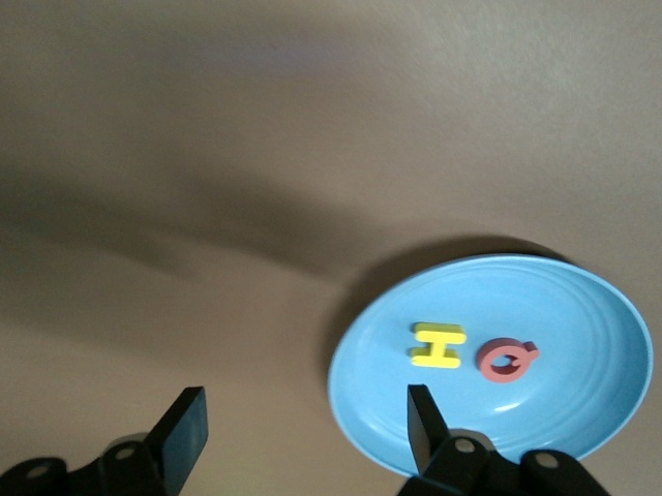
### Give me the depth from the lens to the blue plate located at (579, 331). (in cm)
25.2 centimeters

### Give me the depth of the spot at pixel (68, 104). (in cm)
20.8 centimeters

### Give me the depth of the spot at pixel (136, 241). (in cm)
24.3 centimeters

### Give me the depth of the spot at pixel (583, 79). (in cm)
19.0 centimeters

